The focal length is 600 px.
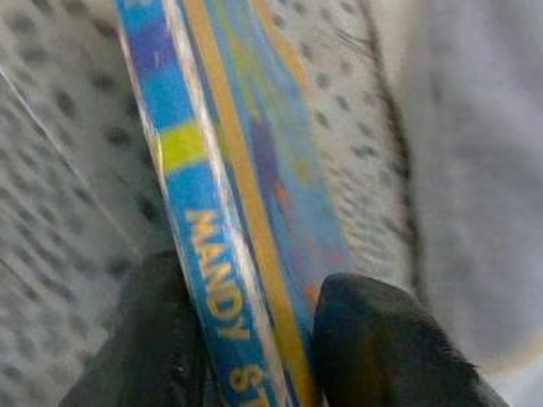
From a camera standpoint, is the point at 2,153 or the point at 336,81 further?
the point at 336,81

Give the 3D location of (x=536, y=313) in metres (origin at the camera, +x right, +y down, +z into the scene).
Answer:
(0.102, 0.043, 0.233)

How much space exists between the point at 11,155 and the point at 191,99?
63mm

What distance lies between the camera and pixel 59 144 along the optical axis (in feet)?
0.432

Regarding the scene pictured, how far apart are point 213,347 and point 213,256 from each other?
0.037ft

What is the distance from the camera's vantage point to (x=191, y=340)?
0.232 feet

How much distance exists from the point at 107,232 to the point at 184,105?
66 mm

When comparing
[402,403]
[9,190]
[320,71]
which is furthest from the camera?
[320,71]

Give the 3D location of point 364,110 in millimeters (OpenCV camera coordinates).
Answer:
(39, -38, 258)

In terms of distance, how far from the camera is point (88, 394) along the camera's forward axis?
0.061 meters

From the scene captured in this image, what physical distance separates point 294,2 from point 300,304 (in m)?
0.170

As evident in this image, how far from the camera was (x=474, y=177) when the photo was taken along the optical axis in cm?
26.2

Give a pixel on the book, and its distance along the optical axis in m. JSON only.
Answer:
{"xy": [237, 344], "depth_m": 0.072}

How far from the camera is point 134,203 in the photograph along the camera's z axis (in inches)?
5.56

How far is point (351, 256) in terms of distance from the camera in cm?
21.7

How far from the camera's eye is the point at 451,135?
276 mm

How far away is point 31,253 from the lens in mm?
118

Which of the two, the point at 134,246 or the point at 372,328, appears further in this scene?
the point at 134,246
